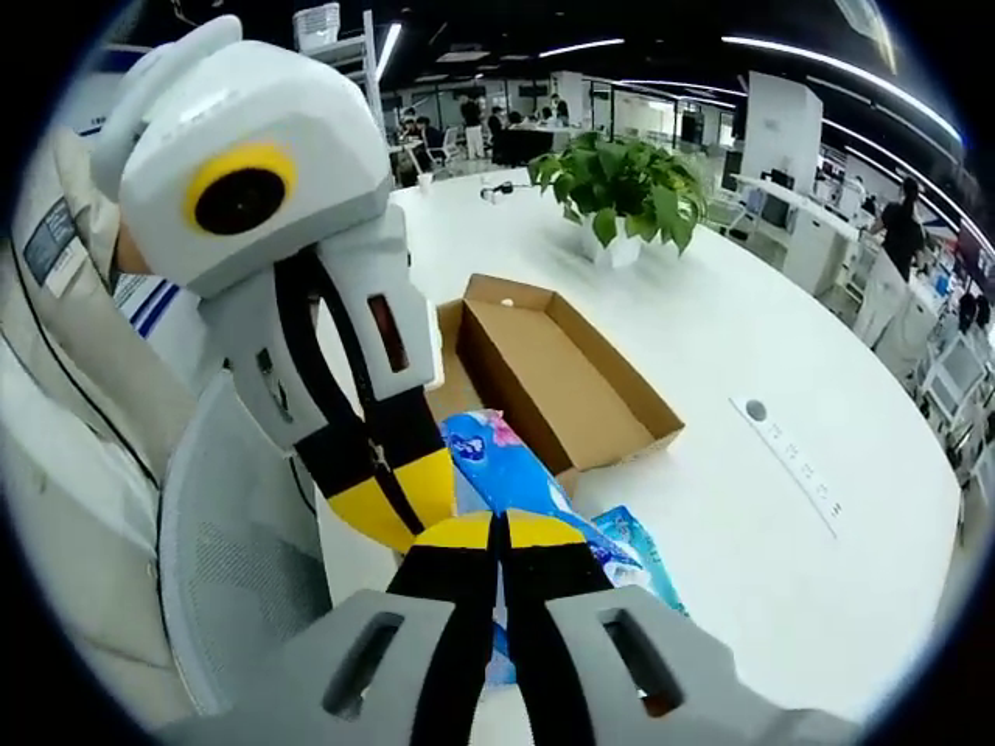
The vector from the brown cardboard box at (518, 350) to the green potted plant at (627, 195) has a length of 39.0 centimeters.
